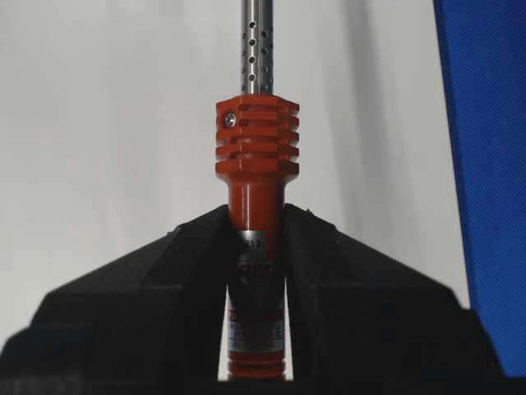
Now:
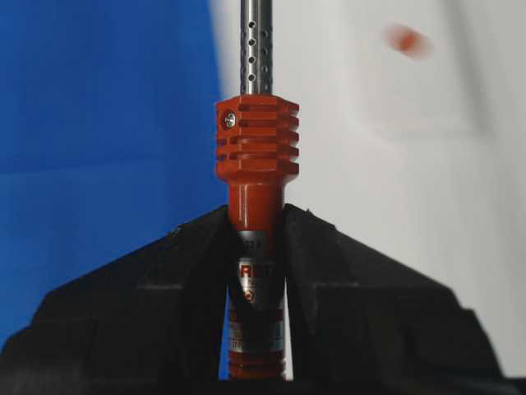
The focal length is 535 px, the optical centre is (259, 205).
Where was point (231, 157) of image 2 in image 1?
moved
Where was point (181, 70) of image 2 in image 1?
out of view
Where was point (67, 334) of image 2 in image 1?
on the gripper
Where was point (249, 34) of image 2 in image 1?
moved
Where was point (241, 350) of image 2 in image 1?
moved
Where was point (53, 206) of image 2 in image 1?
out of view
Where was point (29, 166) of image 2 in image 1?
out of view
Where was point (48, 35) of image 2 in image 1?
out of view
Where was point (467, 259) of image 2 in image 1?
hidden
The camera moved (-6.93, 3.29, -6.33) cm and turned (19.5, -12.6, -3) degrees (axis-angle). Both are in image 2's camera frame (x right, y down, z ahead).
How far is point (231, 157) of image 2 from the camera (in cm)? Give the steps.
In image 1: it moved, so can't triangulate
Depth by eye ≈ 15.0 cm
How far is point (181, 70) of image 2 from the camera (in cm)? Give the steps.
In image 1: out of view, so can't triangulate
Depth by eye ≈ 35.3 cm
